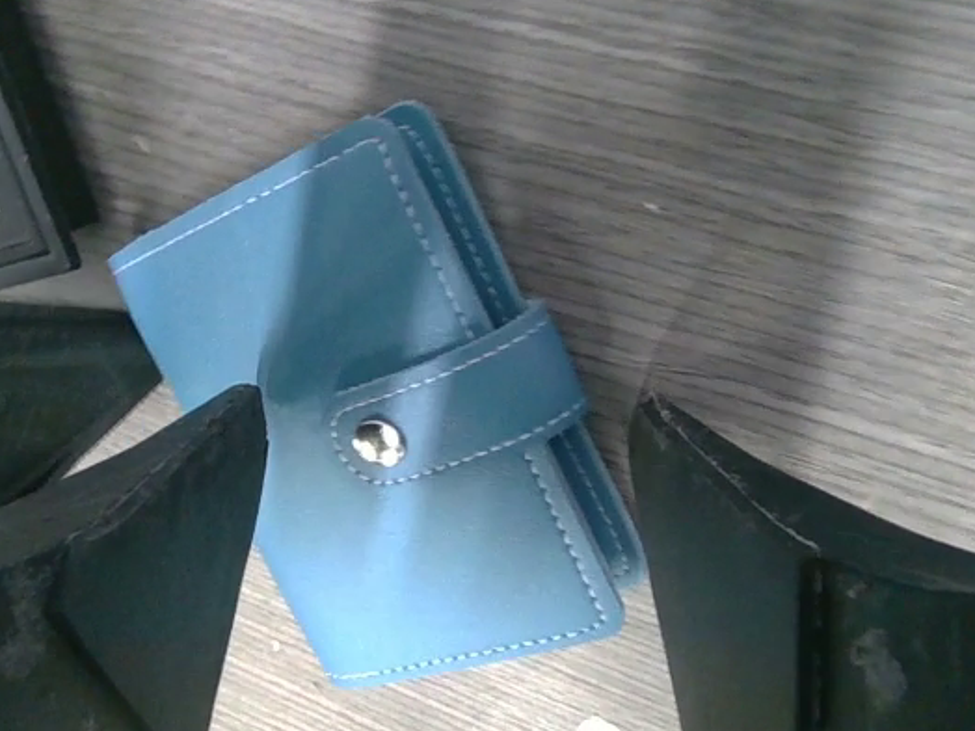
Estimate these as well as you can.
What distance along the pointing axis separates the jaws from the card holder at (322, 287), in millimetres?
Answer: 13 millimeters
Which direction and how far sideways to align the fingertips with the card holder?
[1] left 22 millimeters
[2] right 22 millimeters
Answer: 1
